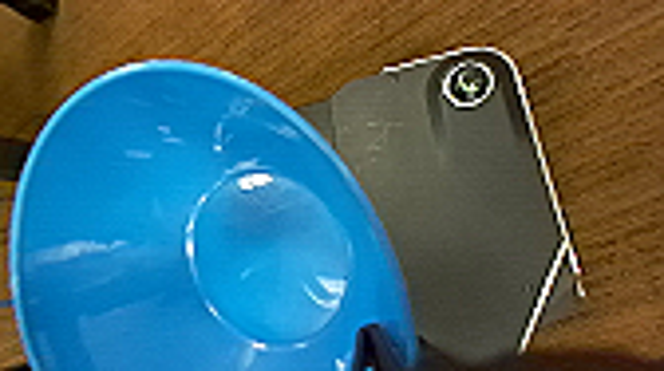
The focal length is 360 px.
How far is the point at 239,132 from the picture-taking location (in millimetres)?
155

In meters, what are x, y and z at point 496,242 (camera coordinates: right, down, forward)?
(0.176, 0.061, 0.381)

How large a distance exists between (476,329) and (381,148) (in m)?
0.232

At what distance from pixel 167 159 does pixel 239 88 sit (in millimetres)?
71

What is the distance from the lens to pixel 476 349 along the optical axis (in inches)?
14.43

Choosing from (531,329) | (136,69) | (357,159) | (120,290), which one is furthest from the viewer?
(357,159)

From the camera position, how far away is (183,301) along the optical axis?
0.604 ft

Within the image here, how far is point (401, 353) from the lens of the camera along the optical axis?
10.8 centimetres

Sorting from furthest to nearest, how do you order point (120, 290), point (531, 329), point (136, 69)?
point (531, 329)
point (120, 290)
point (136, 69)

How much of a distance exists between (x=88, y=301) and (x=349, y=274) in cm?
12.2

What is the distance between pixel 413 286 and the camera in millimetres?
408

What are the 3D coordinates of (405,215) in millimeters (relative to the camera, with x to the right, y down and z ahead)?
(88, 35, 425)

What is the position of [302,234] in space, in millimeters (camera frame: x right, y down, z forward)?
(-14, 23, 169)

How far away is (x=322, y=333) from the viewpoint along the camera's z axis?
0.545 ft

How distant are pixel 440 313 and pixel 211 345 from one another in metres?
0.281

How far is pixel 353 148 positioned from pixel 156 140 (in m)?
0.328

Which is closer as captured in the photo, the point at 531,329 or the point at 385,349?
the point at 385,349

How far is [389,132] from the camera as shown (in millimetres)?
456

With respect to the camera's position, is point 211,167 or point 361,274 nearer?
point 361,274

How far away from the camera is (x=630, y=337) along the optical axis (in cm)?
37.4

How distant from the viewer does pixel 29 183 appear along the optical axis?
149mm

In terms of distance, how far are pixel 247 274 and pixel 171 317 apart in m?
0.042
